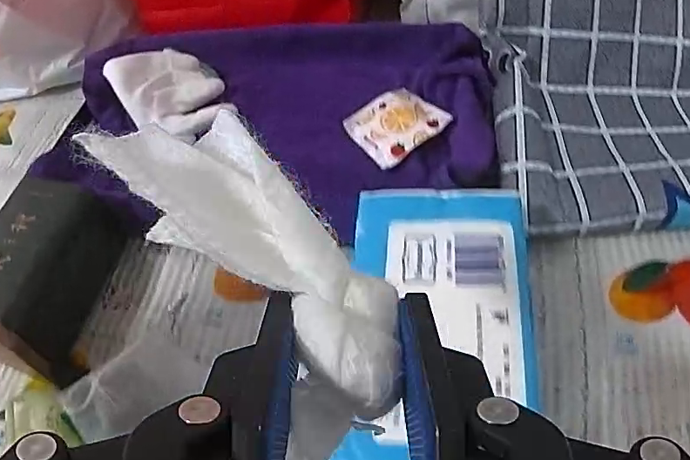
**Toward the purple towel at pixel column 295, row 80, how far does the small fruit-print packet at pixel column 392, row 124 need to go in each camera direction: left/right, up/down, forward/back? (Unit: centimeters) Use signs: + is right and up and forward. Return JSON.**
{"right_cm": -7.8, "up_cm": 4.4, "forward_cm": 6.8}

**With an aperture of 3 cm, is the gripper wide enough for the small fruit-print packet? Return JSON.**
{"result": false}

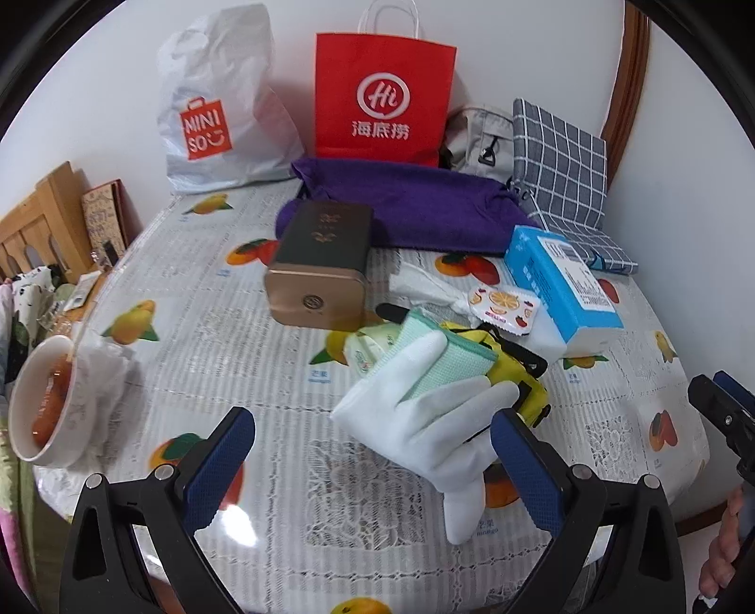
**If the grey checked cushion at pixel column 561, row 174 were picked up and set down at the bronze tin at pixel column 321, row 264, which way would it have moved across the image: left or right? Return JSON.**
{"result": "left"}

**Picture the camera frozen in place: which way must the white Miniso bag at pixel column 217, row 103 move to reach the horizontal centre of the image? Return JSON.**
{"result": "right"}

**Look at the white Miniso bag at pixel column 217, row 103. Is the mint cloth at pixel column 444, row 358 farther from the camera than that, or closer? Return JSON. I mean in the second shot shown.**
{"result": "closer"}

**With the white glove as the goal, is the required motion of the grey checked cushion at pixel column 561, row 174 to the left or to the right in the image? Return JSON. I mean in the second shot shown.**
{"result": "left"}

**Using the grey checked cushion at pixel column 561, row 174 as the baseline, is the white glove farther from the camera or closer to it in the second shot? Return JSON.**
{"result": "closer"}

